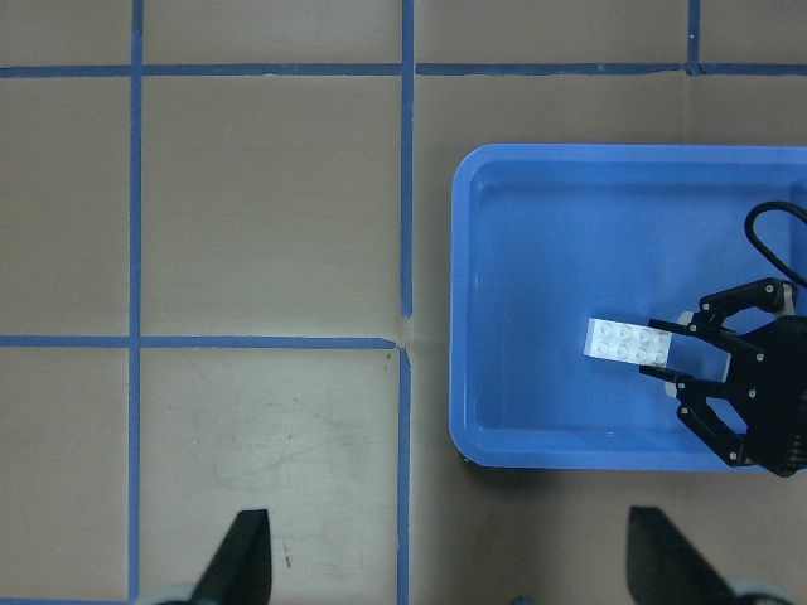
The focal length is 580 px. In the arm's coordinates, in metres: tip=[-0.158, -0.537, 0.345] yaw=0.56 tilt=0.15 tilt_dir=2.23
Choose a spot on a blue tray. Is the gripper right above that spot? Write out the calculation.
Blue tray: pixel (570, 233)
Going straight down, the gripper lands at: (431, 384)
Offset right in the picture ≈ 0.123 m
Offset up in the picture ≈ 0.128 m
Picture right, in the arm's axes = (cos(yaw), sin(yaw)) = (cos(0.56), sin(0.56)) = (0.847, 0.531)
Picture up, in the arm's axes = (-sin(yaw), cos(yaw)) = (-0.531, 0.847)
Move = offset right · picture right + offset up · picture up = 0.123 · (0.847, 0.531) + 0.128 · (-0.531, 0.847) = (0.036, 0.174) m
New position = tip + move = (-0.158, -0.537) + (0.036, 0.174) = (-0.122, -0.363) m
Distance to move = √(0.036² + 0.174²) = 0.178 m
Lined up (within 0.02 m)? 0.178 ≥ 0.02, so no
